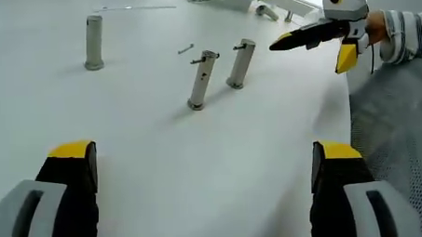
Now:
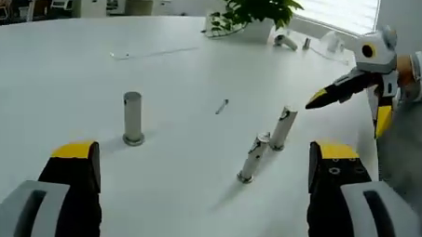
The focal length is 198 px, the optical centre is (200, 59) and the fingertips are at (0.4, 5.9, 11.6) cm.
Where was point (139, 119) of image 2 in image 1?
[100, 44]
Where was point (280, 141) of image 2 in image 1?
[239, 79]
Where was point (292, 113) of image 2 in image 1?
[250, 46]
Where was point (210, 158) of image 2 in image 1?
[163, 85]
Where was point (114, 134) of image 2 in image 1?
[77, 62]
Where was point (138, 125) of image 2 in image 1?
[98, 51]
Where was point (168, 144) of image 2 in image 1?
[125, 71]
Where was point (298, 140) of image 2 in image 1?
[259, 83]
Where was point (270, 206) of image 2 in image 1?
[219, 135]
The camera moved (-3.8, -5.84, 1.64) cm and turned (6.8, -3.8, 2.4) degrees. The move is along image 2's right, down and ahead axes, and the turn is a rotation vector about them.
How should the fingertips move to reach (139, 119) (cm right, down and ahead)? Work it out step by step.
In image 1: (100, 44)
Lens distortion: too large to triangulate
Depth by eye ≈ 21.0 cm
Right of the camera ≈ -6.9 cm
Down from the camera ≈ 6.9 cm
From the fingertips = (right, down, depth) - fingertips = (-6.9, 6.9, 21.0) - (0.4, 5.9, 11.6) = (-7.3, 1.0, 9.4) cm
If I closed now, would that point be between the fingertips? no
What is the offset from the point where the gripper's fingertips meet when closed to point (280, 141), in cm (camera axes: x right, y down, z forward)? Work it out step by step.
In image 1: (239, 79)
Lens distortion: too large to triangulate
Depth by eye ≈ 23.5 cm
Right of the camera ≈ 10.9 cm
Down from the camera ≈ 11.2 cm
From the fingertips = (right, down, depth) - fingertips = (10.9, 11.2, 23.5) - (0.4, 5.9, 11.6) = (10.5, 5.3, 11.9) cm
If I closed now, would that point be between the fingertips? no
